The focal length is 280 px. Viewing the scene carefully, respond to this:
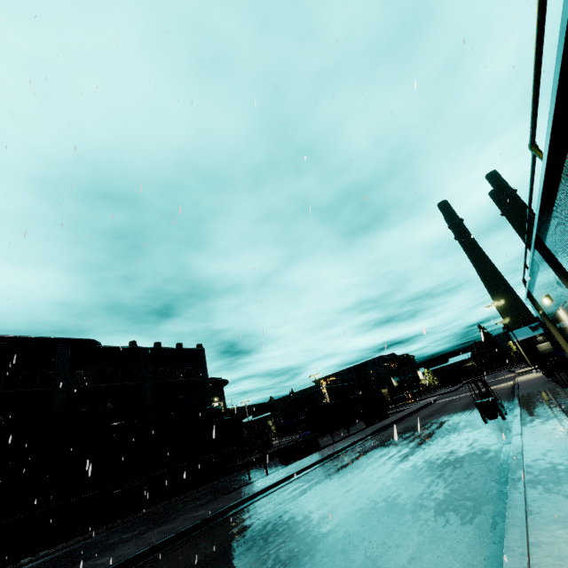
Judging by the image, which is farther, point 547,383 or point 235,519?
point 547,383

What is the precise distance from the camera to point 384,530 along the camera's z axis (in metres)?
6.87

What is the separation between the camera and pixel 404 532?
6.50m

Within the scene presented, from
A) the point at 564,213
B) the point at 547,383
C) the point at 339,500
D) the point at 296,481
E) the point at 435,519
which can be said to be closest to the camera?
the point at 564,213

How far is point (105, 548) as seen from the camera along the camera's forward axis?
14.3 meters

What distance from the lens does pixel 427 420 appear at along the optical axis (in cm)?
2523

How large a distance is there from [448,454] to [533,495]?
6.94 m

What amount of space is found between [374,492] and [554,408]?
401 inches

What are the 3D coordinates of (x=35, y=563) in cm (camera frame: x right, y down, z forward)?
(-1224, 1372, 1396)

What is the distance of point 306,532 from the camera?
26.8ft

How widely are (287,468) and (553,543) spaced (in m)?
18.0

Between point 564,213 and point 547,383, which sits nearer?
point 564,213

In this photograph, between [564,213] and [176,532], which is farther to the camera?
[176,532]

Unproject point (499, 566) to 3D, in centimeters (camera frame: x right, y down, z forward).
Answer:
(333, 437, 439)

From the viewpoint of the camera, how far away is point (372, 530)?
7066 mm

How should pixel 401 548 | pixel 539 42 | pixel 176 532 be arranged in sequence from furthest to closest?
pixel 176 532 → pixel 401 548 → pixel 539 42

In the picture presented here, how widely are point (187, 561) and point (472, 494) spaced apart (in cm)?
846

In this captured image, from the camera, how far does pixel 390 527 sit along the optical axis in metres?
6.93

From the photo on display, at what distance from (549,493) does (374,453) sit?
12899mm

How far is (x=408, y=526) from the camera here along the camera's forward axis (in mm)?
6695

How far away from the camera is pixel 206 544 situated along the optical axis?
31.7 feet

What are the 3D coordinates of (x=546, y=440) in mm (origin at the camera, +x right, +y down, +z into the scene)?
(8340, 4981, 9031)

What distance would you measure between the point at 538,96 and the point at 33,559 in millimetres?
25603
